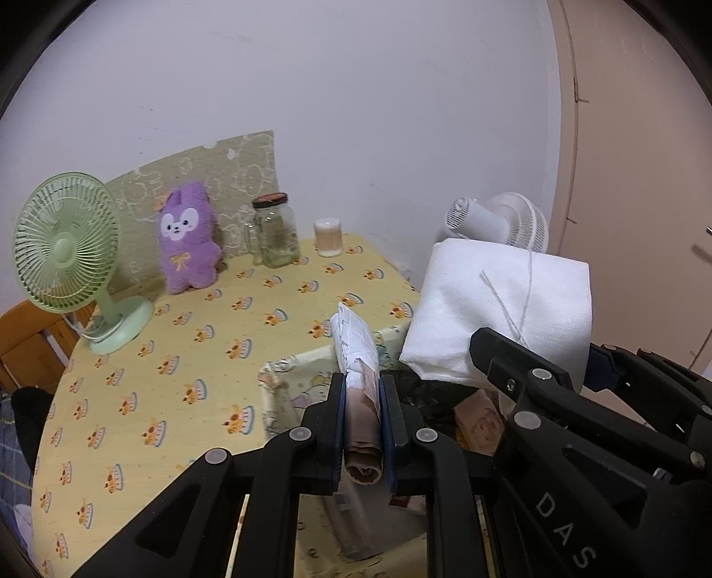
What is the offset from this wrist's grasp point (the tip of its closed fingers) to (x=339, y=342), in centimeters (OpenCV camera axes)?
(-0.9, -2.0, 0.1)

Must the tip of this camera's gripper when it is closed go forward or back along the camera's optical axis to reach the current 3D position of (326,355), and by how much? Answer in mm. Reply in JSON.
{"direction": "forward", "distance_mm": 66}

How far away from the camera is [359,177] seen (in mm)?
609

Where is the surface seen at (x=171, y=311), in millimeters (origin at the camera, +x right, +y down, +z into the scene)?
(-353, 0, 430)

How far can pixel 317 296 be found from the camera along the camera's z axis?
17.14 inches

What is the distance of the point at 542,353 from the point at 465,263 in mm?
56

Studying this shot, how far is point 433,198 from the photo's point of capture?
715mm

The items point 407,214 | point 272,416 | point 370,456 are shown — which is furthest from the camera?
point 407,214

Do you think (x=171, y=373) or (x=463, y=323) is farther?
(x=171, y=373)

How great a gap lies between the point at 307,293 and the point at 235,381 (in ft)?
0.644

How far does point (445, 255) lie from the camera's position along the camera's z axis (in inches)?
5.19

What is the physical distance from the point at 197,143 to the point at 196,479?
0.620 meters

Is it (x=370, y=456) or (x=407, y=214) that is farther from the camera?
(x=407, y=214)

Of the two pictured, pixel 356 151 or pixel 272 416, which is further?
pixel 356 151

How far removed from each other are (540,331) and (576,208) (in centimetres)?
108.7

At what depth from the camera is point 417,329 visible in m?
0.132

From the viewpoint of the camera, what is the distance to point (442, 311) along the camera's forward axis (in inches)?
5.00

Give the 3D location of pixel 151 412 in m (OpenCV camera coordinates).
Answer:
(-0.259, 0.126, 0.252)

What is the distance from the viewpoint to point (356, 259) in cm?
53.8

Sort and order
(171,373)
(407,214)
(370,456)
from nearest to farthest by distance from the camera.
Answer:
1. (370,456)
2. (171,373)
3. (407,214)

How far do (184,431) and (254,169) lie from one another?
520 millimetres

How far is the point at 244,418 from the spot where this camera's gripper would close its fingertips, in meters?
0.192

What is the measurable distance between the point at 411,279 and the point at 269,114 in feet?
2.027

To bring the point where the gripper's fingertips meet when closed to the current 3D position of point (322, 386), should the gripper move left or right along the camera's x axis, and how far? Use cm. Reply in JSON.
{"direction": "left", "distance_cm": 2.8}

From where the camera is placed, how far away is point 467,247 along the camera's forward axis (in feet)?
0.413

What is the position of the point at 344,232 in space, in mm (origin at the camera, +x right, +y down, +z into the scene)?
(-36, -200, 676)

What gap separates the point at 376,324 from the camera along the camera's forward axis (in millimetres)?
373
